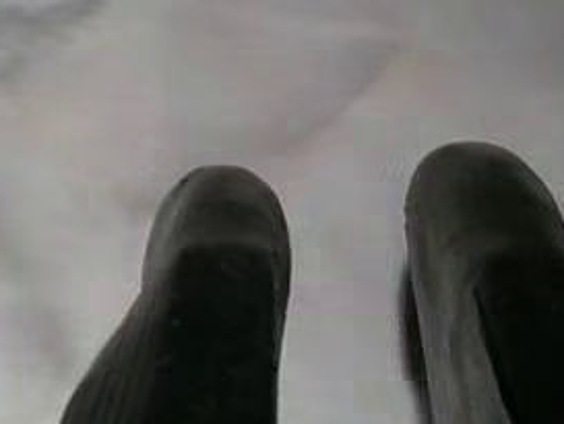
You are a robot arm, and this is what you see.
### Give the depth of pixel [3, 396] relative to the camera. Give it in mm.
approximately 677 mm

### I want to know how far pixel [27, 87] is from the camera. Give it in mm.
approximately 665 mm

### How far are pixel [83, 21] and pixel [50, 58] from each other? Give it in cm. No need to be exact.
approximately 4 cm

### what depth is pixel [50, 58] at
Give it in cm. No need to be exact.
approximately 66 cm

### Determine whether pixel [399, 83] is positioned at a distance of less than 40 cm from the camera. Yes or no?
no

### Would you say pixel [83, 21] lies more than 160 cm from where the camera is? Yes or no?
no

